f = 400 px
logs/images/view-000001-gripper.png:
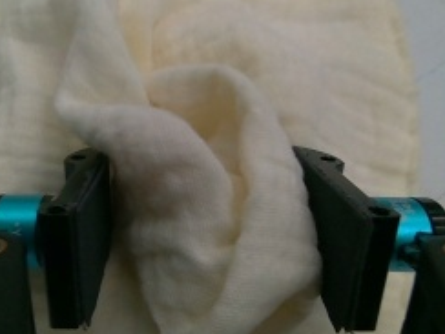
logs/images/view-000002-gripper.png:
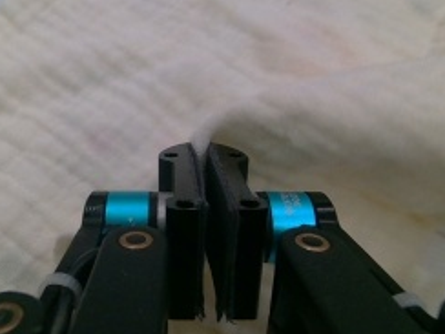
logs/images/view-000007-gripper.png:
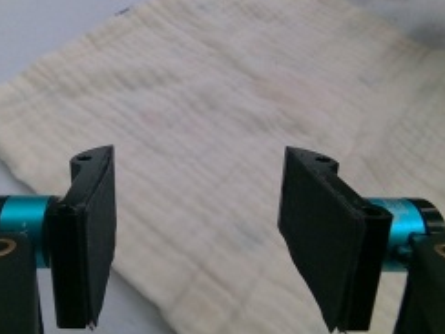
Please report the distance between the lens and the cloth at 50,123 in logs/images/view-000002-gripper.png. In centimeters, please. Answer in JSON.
{"value_cm": 13.2}
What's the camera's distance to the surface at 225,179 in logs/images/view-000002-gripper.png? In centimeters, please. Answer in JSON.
{"value_cm": 9.0}
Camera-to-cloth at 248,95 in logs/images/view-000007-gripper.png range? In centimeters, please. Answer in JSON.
{"value_cm": 24.6}
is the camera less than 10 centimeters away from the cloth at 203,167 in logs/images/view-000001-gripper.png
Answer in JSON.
{"value": true}
